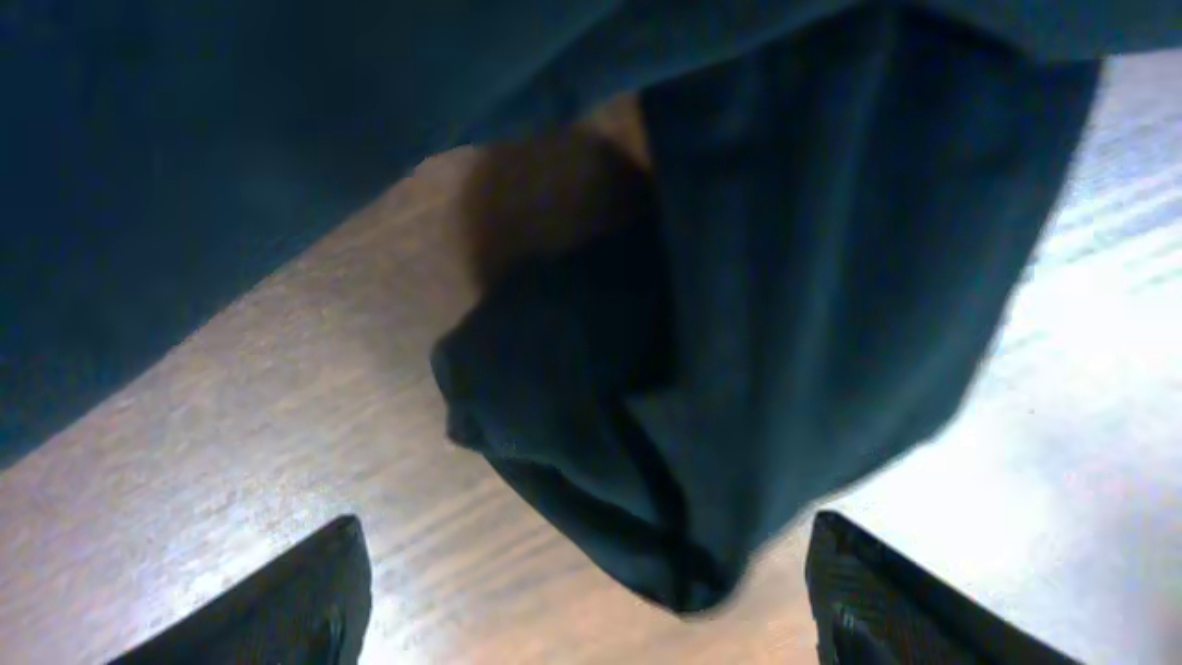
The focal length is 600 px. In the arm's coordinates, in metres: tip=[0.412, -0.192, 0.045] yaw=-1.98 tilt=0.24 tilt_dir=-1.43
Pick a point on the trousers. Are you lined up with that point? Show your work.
Trousers: at (702, 425)
Where the gripper would land: (567, 480)
Gap right in the image ~ 0.024 m
Gap up in the image ~ 0.012 m
Image right, in the arm's axes = (cos(yaw), sin(yaw)) = (cos(-1.98), sin(-1.98)) = (-0.398, -0.917)
Image up, in the arm's axes = (-sin(yaw), cos(yaw)) = (0.917, -0.398)
Move = gap right * image right + gap up * image up = 0.024 * (-0.398, -0.917) + 0.012 * (0.917, -0.398) = (0.001, -0.027) m
Target = tip + move = (0.412, -0.192) + (0.001, -0.027) = (0.413, -0.219) m
Length of the move = sqrt(0.001**2 + (-0.027)**2) = 0.027 m
Lined up (within 0.02 m)? 0.027 >= 0.02, so no
